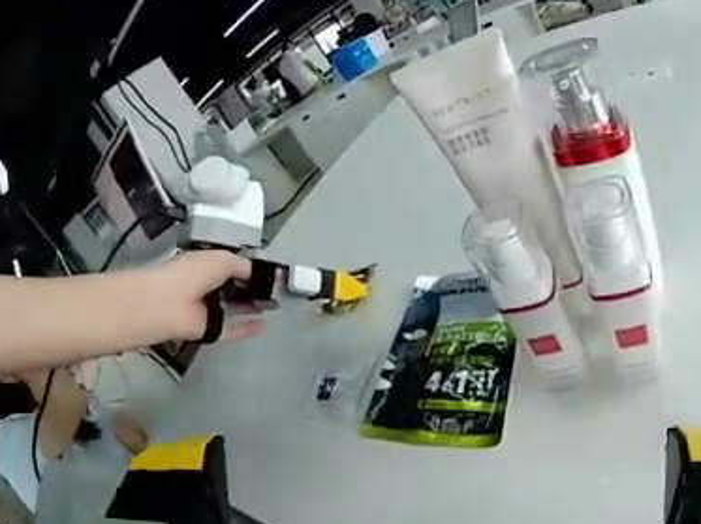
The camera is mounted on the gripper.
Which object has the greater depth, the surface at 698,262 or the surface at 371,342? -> the surface at 371,342
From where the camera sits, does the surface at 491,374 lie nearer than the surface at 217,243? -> yep
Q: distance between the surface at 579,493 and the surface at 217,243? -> 0.309m
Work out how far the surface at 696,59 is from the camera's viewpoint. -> 0.340m
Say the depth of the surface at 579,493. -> 0.149m
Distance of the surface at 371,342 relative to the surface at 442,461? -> 0.148m
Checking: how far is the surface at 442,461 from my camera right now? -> 0.218m
